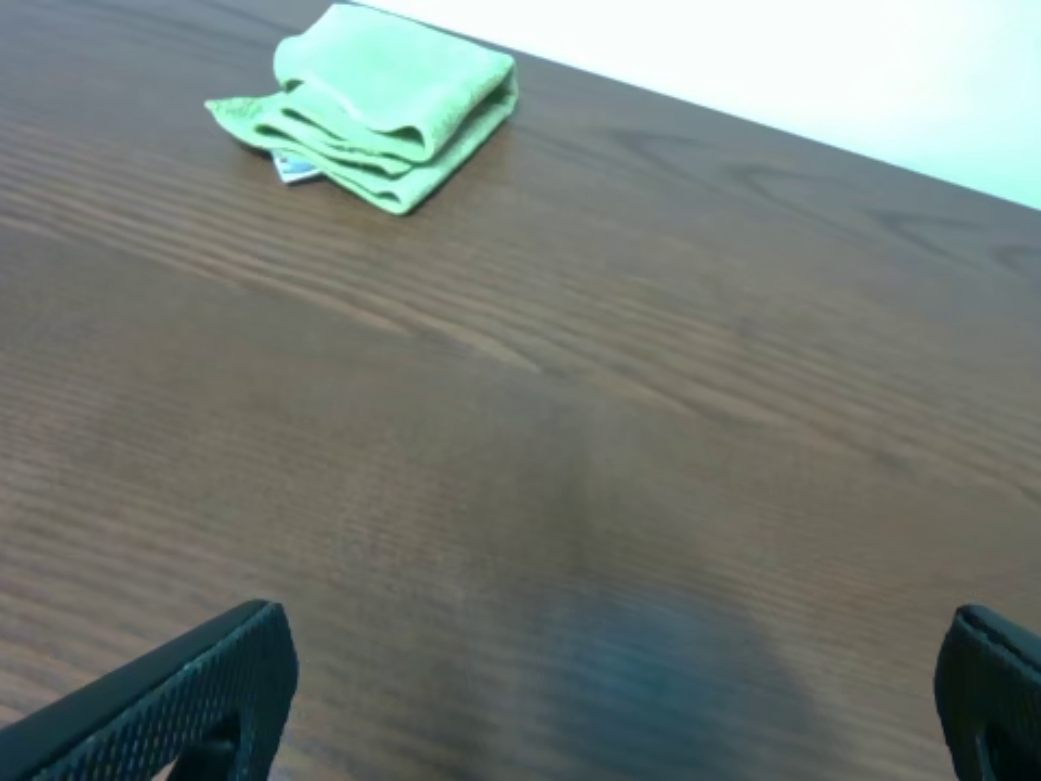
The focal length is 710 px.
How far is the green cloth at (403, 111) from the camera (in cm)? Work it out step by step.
Real size ~ 12.5 cm
Edges: (276, 52), (478, 147)
Size in pixels = sqrt((478 - 276)**2 + (147 - 52)**2) = 223 px
Distance from the camera = focal length * real size / size in pixels = 710 * 12.5 / 223 = 39.8 cm
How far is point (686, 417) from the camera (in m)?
0.320
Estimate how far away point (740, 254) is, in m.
0.427
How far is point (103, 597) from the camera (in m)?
0.209
